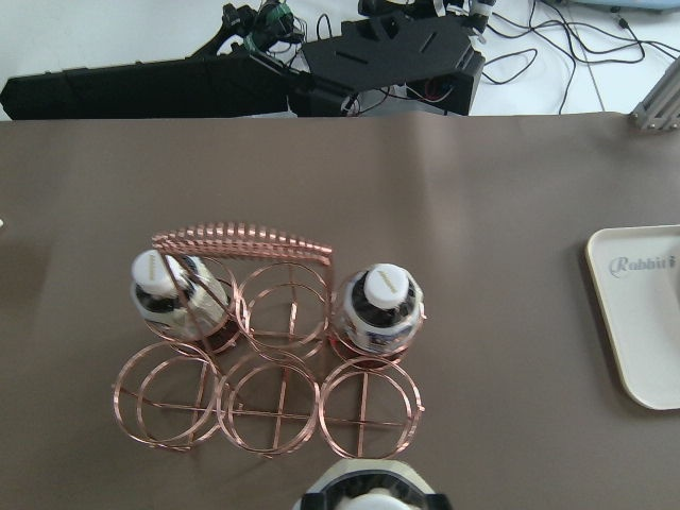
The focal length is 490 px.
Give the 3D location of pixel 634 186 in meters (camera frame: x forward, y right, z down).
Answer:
(0.595, 0.355, -0.086)

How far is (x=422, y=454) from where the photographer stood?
1.576 feet

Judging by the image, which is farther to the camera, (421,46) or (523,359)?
(421,46)

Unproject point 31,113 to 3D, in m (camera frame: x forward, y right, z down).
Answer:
(0.635, -0.399, -0.187)

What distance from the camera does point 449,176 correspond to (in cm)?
59.6

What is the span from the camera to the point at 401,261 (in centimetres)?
55.4

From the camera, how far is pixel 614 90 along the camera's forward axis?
0.79 meters

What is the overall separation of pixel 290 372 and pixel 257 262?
0.13m

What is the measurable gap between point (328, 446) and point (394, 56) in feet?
1.62

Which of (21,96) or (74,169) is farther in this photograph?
(21,96)

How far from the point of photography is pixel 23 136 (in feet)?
1.96

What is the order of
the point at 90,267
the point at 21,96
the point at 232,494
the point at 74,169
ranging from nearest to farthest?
the point at 232,494
the point at 90,267
the point at 74,169
the point at 21,96

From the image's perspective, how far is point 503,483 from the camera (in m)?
0.47

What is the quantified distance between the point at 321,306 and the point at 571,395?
273 millimetres

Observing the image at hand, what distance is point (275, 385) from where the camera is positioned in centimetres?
50.1

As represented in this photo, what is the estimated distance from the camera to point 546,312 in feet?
1.75

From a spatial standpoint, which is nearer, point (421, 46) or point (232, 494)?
point (232, 494)

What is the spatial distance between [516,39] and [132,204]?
66.7cm

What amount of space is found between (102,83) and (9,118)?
0.14 metres

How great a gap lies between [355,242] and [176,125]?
268 mm

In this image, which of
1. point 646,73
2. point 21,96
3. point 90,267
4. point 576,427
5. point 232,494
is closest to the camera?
point 232,494

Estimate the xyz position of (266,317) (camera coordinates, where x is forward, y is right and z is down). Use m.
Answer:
(0.526, -0.079, 0.063)

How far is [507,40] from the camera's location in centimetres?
82.5
